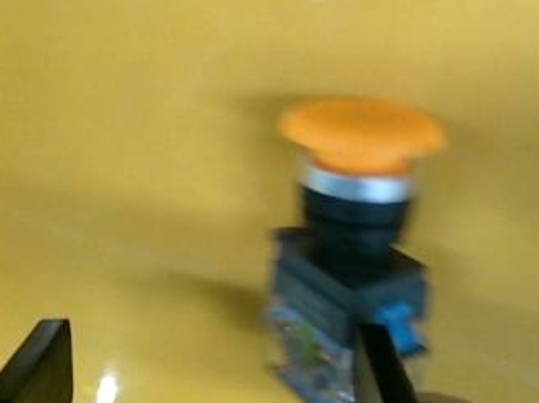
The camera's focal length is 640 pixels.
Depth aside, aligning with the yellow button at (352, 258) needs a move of 0.03 m to the right and 0.02 m up.
